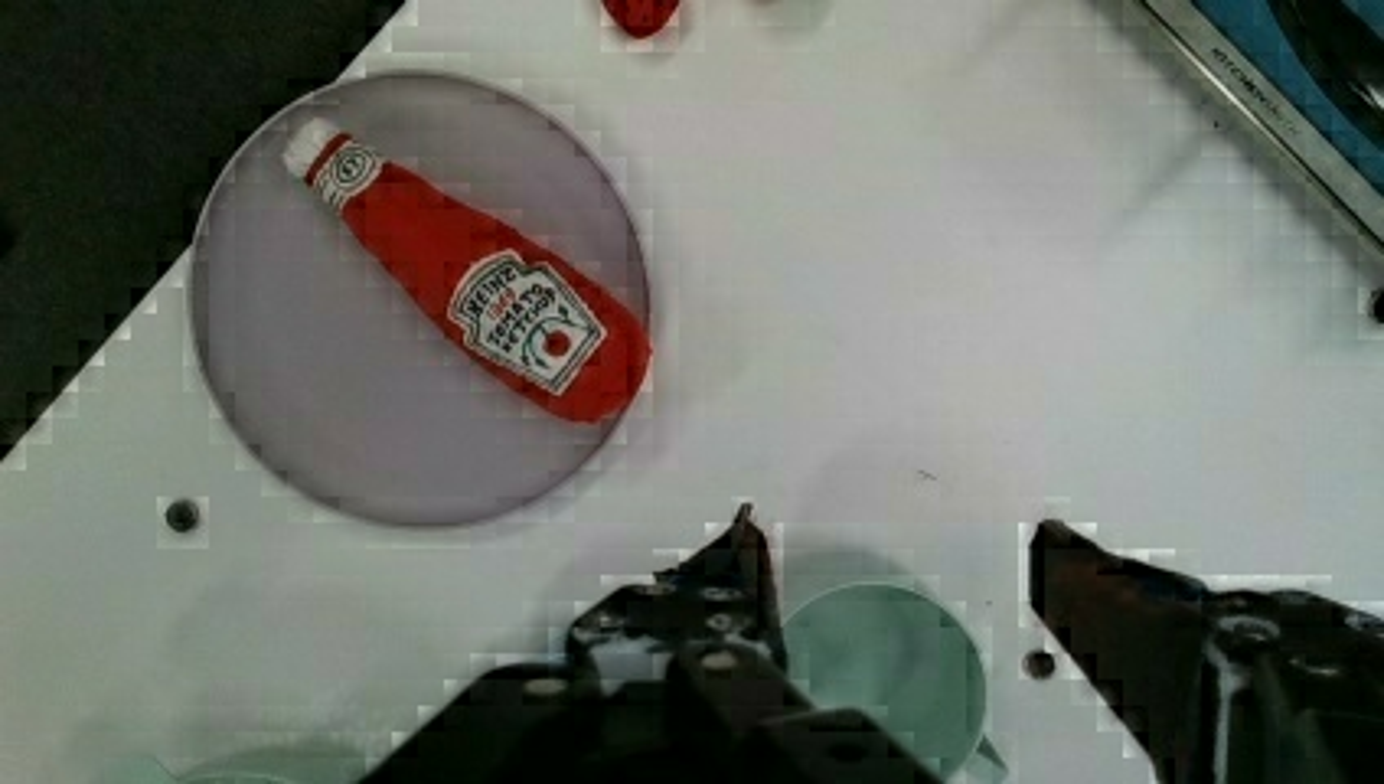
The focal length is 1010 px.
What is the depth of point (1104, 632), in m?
0.151
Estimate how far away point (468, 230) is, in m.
0.530
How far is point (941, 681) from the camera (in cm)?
55.9
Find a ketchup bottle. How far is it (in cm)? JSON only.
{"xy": [540, 325], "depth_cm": 52.6}
